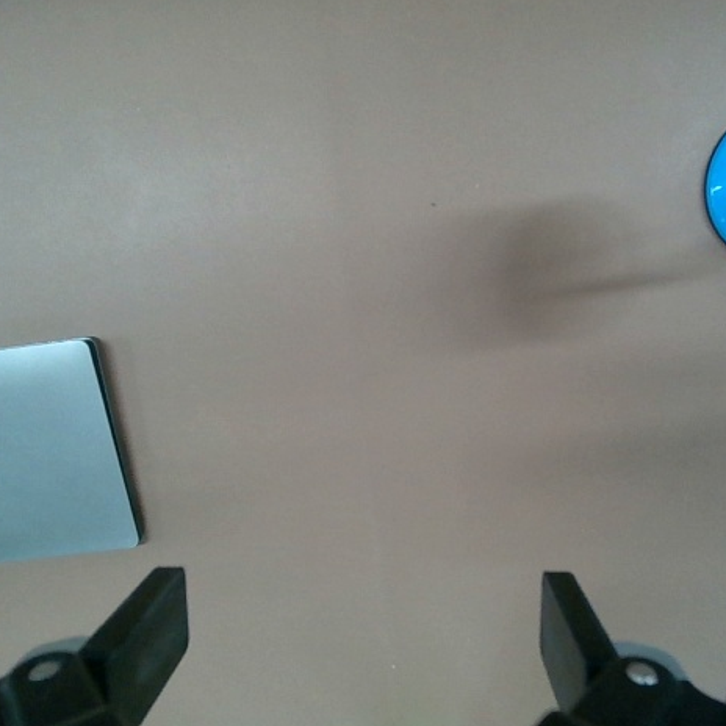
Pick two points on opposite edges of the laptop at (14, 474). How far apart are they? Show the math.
Physical size ≈ 21.4 cm
Endpoints: (0, 349), (24, 558)
Apparent size = √((24 - 0)² + (558 - 349)²) = 210 px
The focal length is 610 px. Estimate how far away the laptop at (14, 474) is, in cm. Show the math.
Depth = focal length × physical size / apparent size = 610 × 21.4 / 210 = 62.2 cm
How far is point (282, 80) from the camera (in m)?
0.53
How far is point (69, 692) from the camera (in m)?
0.10
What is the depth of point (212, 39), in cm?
52.0
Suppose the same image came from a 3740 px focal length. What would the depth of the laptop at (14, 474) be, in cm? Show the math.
Depth = focal length × physical size / apparent size = 3740 × 21.4 / 210 = 381.1 cm
